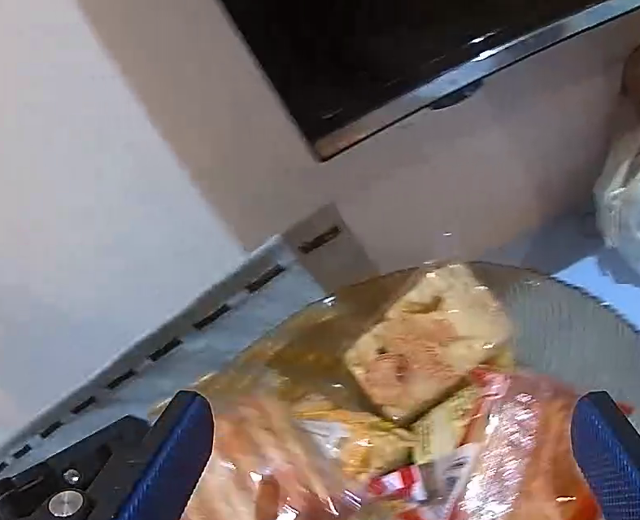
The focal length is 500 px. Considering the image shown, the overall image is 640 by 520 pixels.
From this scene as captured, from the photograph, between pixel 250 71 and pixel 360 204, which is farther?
pixel 360 204

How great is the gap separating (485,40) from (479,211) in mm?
174

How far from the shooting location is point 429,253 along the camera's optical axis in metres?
0.357

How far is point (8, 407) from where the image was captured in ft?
1.348

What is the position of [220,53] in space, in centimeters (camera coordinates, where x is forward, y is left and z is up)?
(27.7, 6.2, 12.2)

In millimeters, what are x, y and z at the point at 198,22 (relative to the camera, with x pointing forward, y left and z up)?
(267, 75, 139)

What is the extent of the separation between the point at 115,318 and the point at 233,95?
0.638ft

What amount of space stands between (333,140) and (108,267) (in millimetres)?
222

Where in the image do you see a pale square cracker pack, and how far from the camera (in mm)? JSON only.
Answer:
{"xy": [423, 345], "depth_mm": 223}

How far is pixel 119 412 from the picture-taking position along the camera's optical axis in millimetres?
322

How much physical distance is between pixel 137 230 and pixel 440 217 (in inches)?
8.34

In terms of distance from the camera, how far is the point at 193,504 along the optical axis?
16.8cm

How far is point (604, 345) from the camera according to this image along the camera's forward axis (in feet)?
0.572

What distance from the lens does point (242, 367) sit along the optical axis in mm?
287

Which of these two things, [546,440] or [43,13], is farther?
[43,13]

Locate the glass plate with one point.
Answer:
(582,347)

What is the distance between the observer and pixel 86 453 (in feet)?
0.533

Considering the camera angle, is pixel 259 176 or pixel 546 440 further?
pixel 259 176

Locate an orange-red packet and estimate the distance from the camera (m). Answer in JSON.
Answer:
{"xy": [534, 506], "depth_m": 0.128}

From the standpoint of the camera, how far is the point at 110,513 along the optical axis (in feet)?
0.225
